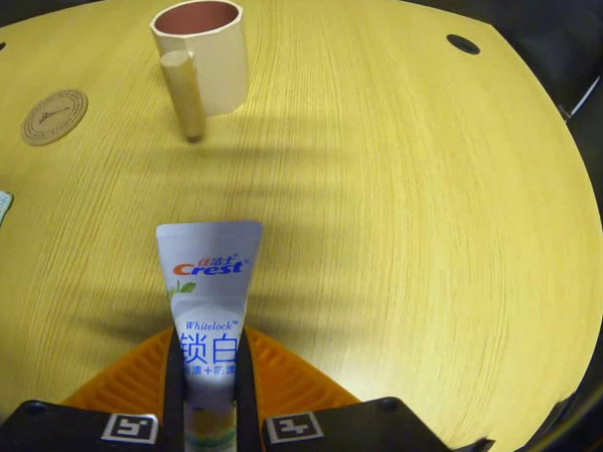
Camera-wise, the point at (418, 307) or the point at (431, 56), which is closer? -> the point at (418, 307)
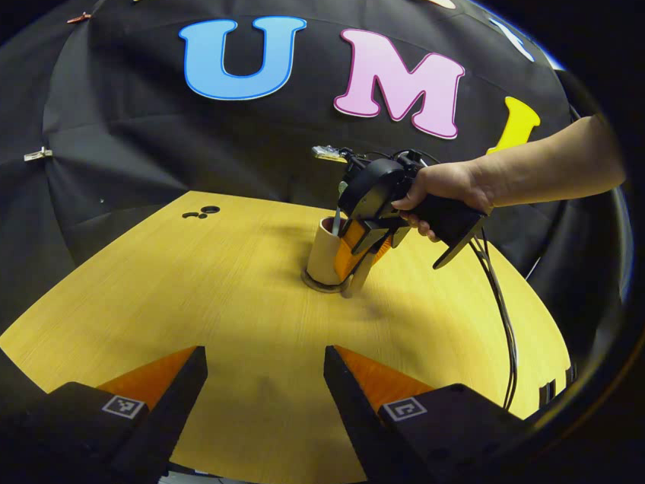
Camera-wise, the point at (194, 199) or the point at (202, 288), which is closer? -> the point at (202, 288)
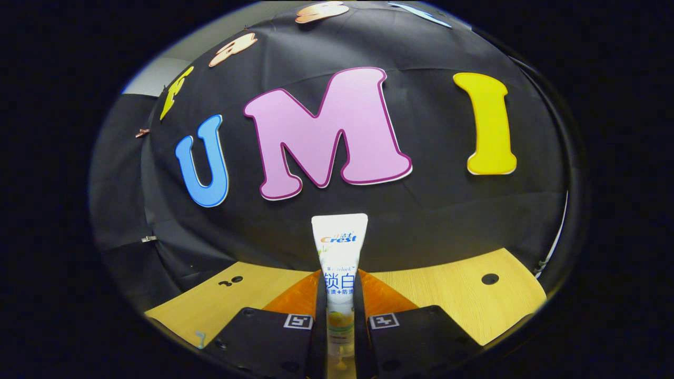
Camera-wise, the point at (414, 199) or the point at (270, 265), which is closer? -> the point at (414, 199)
